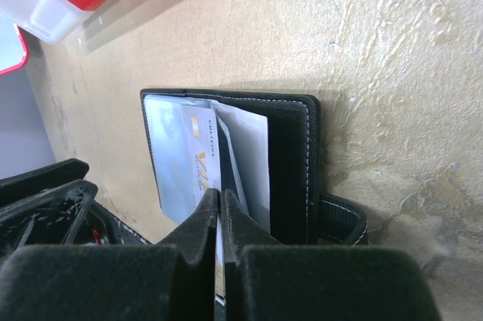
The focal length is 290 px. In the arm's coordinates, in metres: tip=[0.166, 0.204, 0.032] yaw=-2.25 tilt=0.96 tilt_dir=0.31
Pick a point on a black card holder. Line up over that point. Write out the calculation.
Black card holder: at (311, 216)
Where the gripper would land: (253, 180)
Offset right in the image ≈ 0.046 m
Offset up in the image ≈ 0.006 m (as if seen from straight overhead; perspective puts the point's pixel below the landing spot)
Image right, in the arm's axes = (cos(yaw), sin(yaw)) = (cos(-2.25), sin(-2.25)) = (-0.628, -0.778)
Image up, in the arm's axes = (-sin(yaw), cos(yaw)) = (0.778, -0.628)
Move = offset right * image right + offset up * image up = 0.046 * (-0.628, -0.778) + 0.006 * (0.778, -0.628) = (-0.024, -0.040) m
New position = tip + move = (0.166, 0.204) + (-0.024, -0.040) = (0.142, 0.164) m
Length of the move = sqrt((-0.024)^2 + (-0.040)^2) = 0.047 m
Lined up before moving (within 0.02 m)? 0.047 >= 0.02, so no
